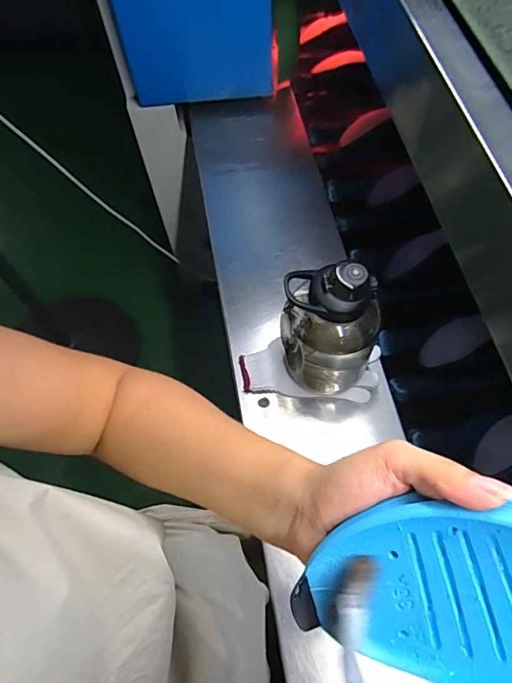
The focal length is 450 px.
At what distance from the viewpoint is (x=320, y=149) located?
1146mm

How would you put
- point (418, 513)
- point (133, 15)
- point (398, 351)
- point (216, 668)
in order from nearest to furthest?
1. point (418, 513)
2. point (216, 668)
3. point (398, 351)
4. point (133, 15)

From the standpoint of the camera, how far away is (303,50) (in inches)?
45.40

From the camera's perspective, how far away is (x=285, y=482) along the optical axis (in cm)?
24.0

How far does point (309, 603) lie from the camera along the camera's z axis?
0.214 meters

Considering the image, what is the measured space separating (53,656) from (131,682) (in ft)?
0.363

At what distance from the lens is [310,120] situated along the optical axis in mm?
1015

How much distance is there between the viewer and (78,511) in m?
0.233

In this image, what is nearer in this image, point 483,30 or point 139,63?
point 483,30

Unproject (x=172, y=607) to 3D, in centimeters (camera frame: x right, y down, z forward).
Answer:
(-5.4, 18.0, 29.5)

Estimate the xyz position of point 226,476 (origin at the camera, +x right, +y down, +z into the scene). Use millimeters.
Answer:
(-15, 81, 262)

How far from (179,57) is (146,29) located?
0.080 meters

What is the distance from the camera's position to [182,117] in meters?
0.997

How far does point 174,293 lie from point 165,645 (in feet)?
4.753

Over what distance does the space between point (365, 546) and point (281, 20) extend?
0.971m

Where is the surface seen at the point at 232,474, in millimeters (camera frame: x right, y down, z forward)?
(-12, 79, 260)

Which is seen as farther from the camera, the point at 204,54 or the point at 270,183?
the point at 204,54

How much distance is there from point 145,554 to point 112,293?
157.6cm

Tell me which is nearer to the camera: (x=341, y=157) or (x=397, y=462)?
(x=397, y=462)

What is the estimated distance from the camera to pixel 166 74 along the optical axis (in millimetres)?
1130

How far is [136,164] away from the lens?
2.086 m

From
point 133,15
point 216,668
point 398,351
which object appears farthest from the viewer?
point 133,15

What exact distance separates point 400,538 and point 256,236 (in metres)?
0.714
